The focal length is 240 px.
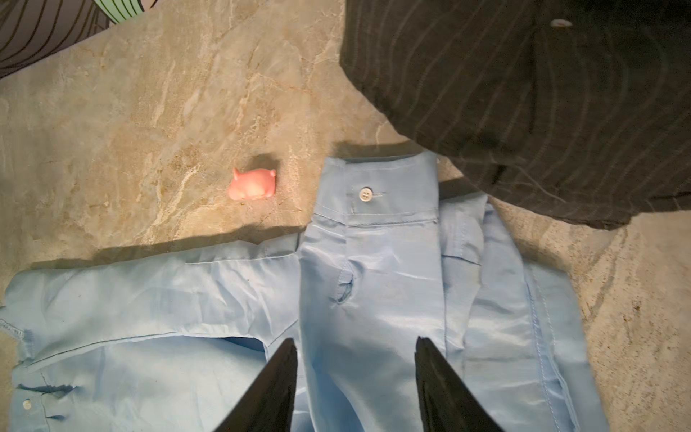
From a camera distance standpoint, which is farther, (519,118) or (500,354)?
(500,354)

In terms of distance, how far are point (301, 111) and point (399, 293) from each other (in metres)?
0.196

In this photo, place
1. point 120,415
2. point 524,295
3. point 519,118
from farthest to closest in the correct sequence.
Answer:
point 120,415 → point 524,295 → point 519,118

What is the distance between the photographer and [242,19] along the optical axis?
0.272 metres

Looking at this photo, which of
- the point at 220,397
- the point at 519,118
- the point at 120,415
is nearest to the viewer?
the point at 519,118

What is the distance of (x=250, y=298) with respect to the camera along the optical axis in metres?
0.235

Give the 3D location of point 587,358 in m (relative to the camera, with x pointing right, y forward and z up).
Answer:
(0.182, 0.188, -0.107)

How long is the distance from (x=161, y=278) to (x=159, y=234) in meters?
0.066

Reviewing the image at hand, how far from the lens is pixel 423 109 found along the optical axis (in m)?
0.122

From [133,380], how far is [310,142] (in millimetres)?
322

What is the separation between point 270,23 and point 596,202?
318mm

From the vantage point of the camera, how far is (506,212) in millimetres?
213

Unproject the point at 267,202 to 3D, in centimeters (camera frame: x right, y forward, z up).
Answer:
(-9.4, 26.3, 1.0)

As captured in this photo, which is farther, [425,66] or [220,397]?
[220,397]

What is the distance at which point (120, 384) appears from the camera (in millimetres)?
278

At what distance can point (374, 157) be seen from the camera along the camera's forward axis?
0.219 meters

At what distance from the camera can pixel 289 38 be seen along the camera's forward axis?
0.850ft

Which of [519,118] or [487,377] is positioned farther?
[487,377]

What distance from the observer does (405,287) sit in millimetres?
209

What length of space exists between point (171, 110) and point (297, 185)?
188 millimetres

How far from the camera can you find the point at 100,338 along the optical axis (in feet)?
0.911

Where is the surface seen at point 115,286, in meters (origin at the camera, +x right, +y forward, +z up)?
(-0.264, 0.267, -0.076)

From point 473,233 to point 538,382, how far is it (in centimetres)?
12.5
